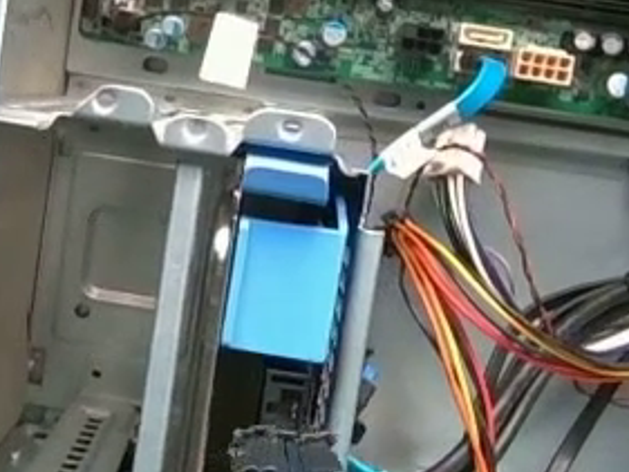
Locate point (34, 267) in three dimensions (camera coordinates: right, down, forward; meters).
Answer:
(-0.104, 0.012, 0.324)

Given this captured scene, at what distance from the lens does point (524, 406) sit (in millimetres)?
287

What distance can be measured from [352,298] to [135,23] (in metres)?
0.154

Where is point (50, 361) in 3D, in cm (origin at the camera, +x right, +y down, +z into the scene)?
(-10.1, 4.8, 33.6)

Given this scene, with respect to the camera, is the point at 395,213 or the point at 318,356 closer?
the point at 318,356

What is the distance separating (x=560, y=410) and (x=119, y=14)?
21.5 centimetres

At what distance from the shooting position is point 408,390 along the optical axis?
344 mm

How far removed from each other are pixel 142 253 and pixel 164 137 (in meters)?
0.170

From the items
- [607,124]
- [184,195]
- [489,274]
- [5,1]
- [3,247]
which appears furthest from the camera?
[607,124]

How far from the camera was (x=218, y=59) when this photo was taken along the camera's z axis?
0.252 m

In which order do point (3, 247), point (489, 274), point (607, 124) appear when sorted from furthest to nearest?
point (607, 124) > point (489, 274) > point (3, 247)

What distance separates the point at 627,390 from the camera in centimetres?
34.5

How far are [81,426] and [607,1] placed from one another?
23.2cm

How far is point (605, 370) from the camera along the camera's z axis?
10.65 inches

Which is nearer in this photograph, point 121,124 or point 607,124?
point 121,124

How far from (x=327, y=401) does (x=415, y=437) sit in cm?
16.7

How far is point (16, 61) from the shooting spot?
9.46 inches

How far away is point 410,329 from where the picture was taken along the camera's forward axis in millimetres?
340

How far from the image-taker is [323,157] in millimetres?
173

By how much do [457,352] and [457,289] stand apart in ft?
0.061

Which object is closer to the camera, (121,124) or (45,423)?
(121,124)

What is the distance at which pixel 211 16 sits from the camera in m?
0.299

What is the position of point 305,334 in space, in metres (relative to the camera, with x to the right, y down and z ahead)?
(-0.002, 0.019, 0.178)
